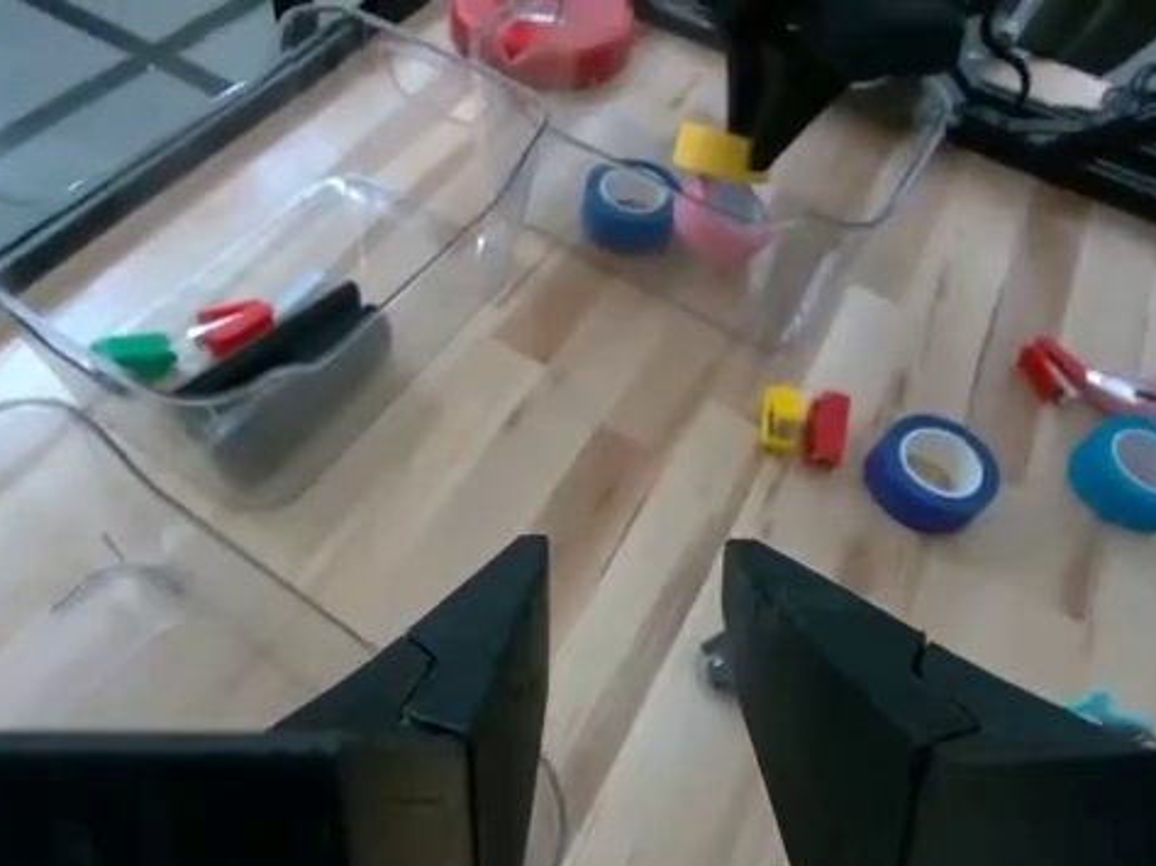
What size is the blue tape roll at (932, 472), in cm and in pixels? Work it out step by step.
True size ≈ 6.0 cm
Edges: (889, 431), (973, 515)
Size in pixels = √((973 − 889)² + (515 − 431)²) = 119 px
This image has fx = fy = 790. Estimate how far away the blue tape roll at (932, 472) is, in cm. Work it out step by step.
Depth = focal length × true size ÷ size in pixels = 790 × 6.0 ÷ 119 = 39.8 cm
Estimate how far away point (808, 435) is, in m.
0.440
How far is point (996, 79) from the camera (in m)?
0.648
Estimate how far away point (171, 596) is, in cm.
36.2
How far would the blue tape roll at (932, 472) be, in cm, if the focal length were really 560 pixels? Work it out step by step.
Depth = focal length × true size ÷ size in pixels = 560 × 6.0 ÷ 119 = 28.2 cm
